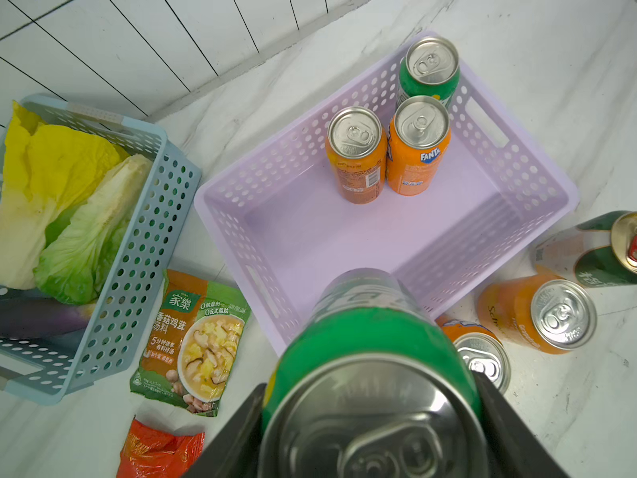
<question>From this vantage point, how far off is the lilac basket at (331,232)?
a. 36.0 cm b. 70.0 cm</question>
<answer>a.</answer>
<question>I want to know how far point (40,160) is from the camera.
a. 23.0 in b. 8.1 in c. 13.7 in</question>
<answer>c.</answer>
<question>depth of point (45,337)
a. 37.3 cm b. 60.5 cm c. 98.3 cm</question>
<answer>a.</answer>
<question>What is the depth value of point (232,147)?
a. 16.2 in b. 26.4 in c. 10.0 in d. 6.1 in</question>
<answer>a.</answer>
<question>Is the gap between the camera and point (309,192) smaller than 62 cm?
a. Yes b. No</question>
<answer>a.</answer>
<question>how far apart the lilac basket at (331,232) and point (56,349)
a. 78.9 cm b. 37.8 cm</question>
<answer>b.</answer>
